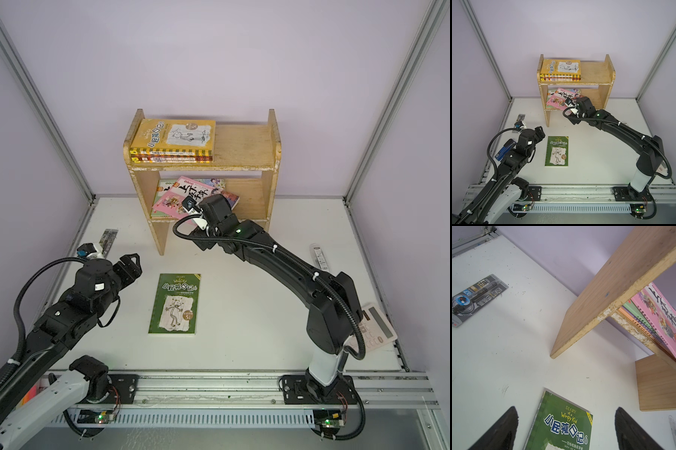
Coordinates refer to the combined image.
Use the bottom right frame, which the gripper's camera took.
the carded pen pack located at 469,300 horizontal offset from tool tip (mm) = left: 229
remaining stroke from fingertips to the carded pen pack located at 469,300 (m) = 0.241
